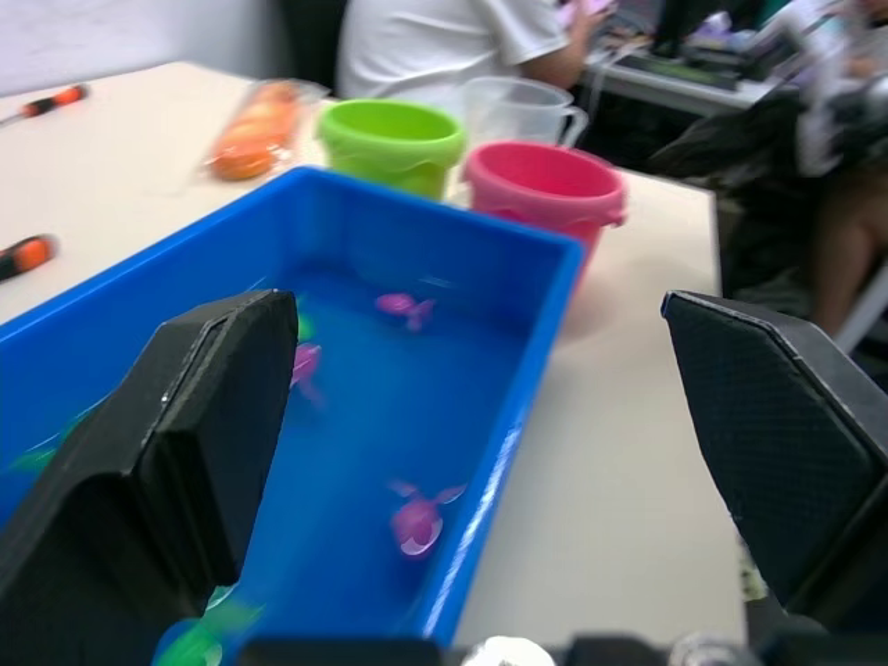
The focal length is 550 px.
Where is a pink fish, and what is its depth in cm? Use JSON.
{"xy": [393, 304], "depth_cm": 35.9}
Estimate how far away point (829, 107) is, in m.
0.356
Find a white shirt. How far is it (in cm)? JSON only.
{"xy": [405, 49], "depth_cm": 92.8}
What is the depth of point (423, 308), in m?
0.360
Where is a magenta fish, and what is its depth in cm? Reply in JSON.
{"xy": [307, 361], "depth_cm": 30.3}
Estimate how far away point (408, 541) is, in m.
0.219
